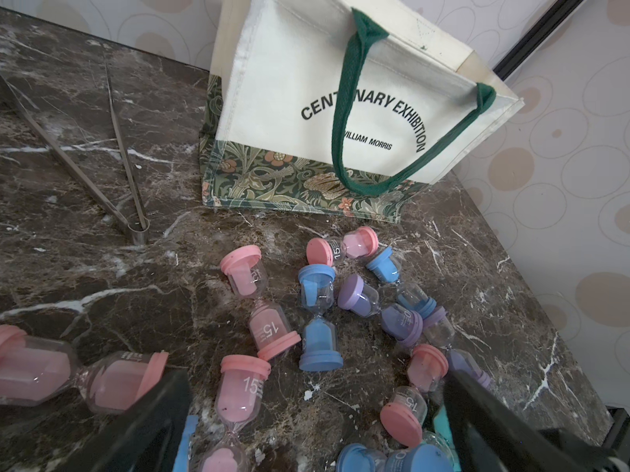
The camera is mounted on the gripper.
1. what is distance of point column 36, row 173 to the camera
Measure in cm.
That's 25.2 cm.
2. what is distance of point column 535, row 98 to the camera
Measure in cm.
That's 64.3 cm.
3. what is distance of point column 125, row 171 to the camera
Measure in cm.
That's 29.4 cm.
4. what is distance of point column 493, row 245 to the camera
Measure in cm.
That's 63.0 cm.
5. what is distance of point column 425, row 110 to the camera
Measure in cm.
That's 29.1 cm.
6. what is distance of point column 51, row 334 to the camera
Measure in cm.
That's 20.1 cm.
